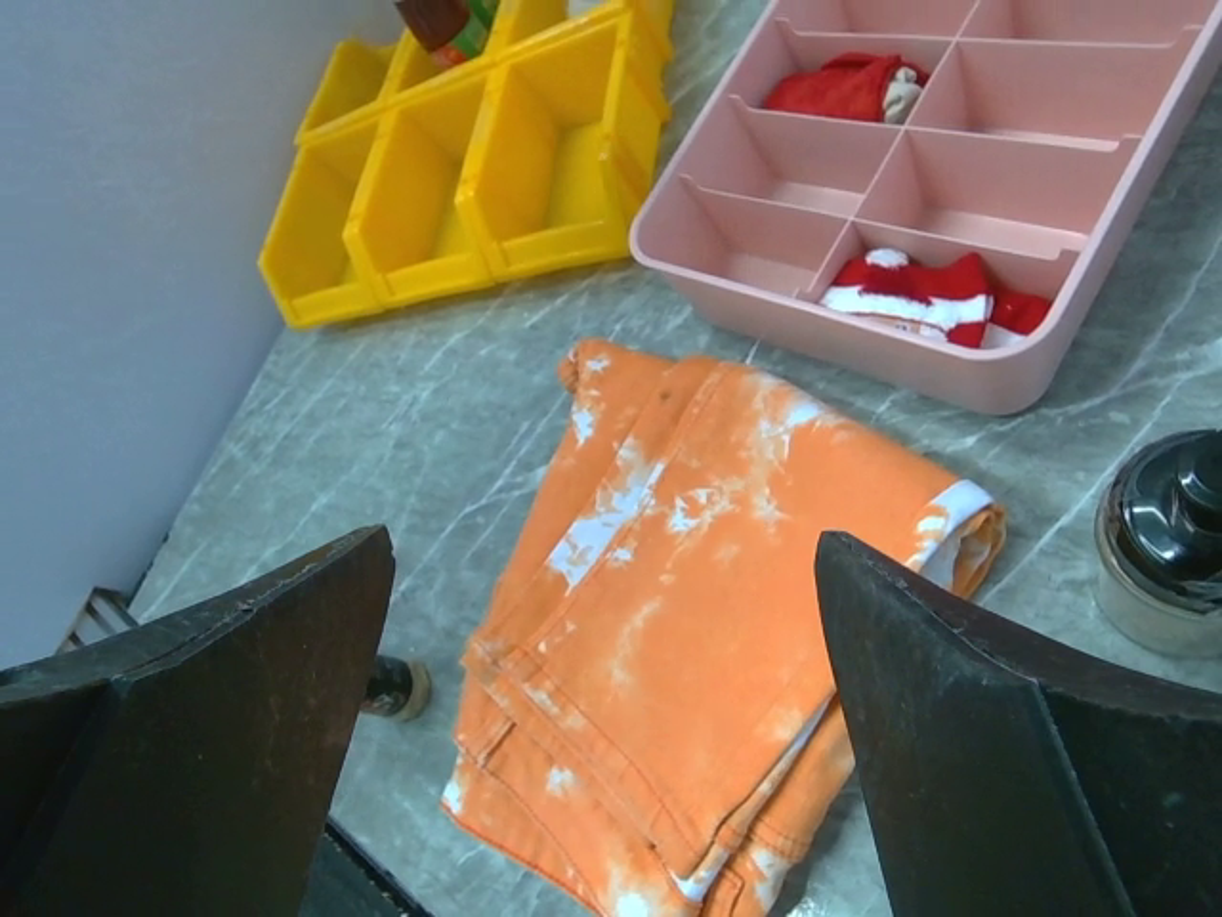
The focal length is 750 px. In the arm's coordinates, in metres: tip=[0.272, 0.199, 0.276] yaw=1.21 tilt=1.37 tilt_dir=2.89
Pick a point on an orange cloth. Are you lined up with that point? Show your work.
Orange cloth: pixel (655, 755)
Where the gripper would land if it went straight down: (892, 714)
Offset right in the picture ~ -0.108 m
Offset up in the picture ~ -0.016 m
Picture right, in the arm's axes = (cos(yaw), sin(yaw)) = (cos(1.21), sin(1.21)) = (0.353, 0.936)
Picture up, in the arm's axes = (-sin(yaw), cos(yaw)) = (-0.936, 0.353)
Move = offset right * picture right + offset up * picture up = -0.108 * (0.353, 0.936) + (-0.016) * (-0.936, 0.353) = (-0.023, -0.107) m
Target = tip + move = (0.272, 0.199) + (-0.023, -0.107) = (0.249, 0.092) m
Distance to move = sqrt((-0.023)**2 + (-0.107)**2) = 0.109 m
Lined up (within 0.02 m)? 0.109 >= 0.02, so no
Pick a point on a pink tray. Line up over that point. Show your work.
Pink tray: pixel (1033, 148)
Where the gripper would land if it went straight down: (892, 714)
Offset right in the picture ~ 0.118 m
Offset up in the picture ~ 0.245 m
Picture right, in the arm's axes = (cos(yaw), sin(yaw)) = (cos(1.21), sin(1.21)) = (0.353, 0.936)
Picture up, in the arm's axes = (-sin(yaw), cos(yaw)) = (-0.936, 0.353)
Move = offset right * picture right + offset up * picture up = 0.118 * (0.353, 0.936) + 0.245 * (-0.936, 0.353) = (-0.188, 0.197) m
Target = tip + move = (0.272, 0.199) + (-0.188, 0.197) = (0.084, 0.396) m
Distance to move = sqrt((-0.188)**2 + 0.197**2) = 0.272 m
Lined up before the move (within 0.02 m)? 0.272 >= 0.02, so no
